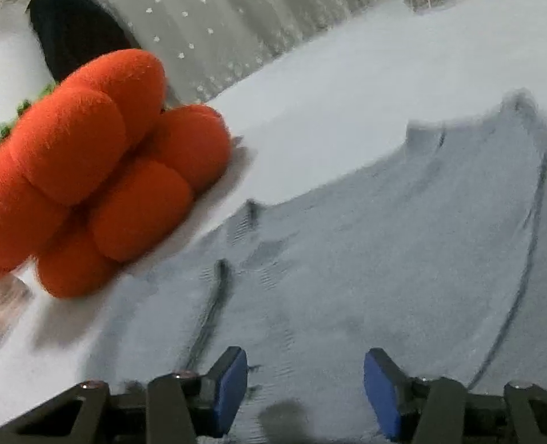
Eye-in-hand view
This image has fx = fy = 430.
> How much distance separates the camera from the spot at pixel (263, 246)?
25.8 cm
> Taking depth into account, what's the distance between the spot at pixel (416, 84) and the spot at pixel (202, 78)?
200.3 cm
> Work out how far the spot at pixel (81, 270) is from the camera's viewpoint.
46.1 cm
